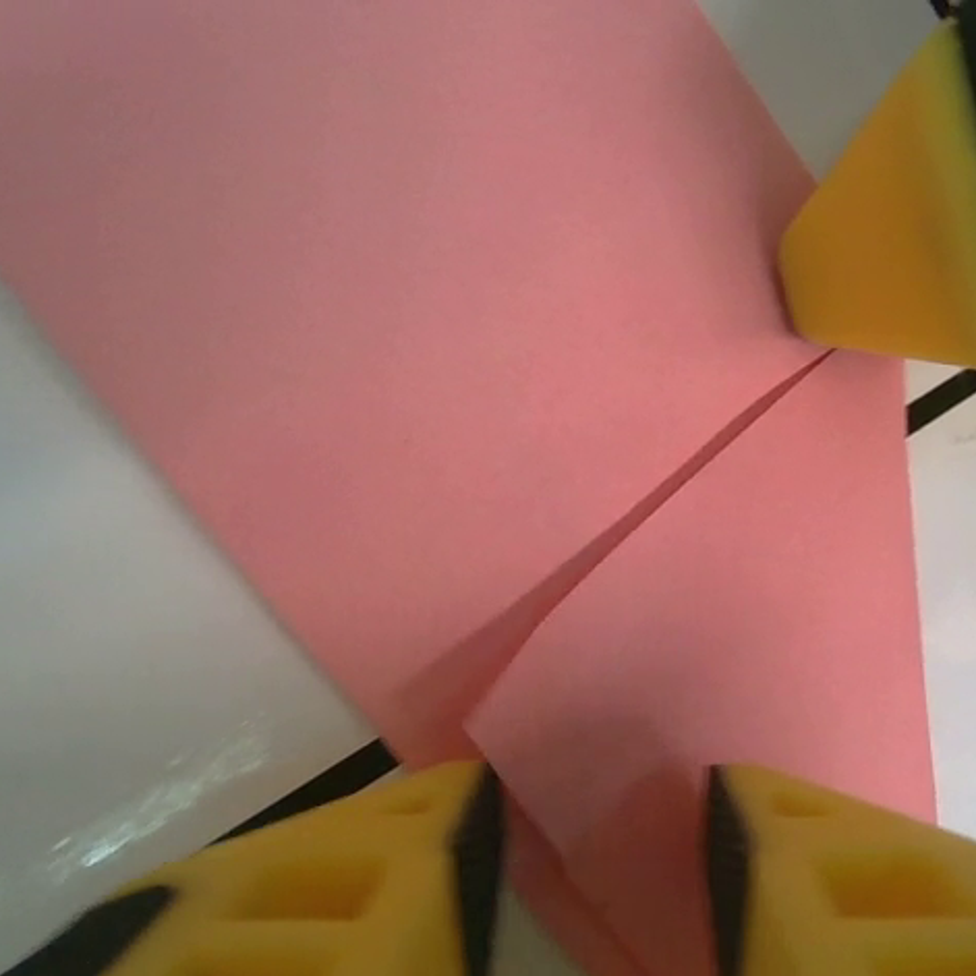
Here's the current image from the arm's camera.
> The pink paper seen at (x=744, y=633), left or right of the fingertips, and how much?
0.019m to the right, roughly.
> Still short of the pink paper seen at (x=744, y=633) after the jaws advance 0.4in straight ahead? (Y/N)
Y.
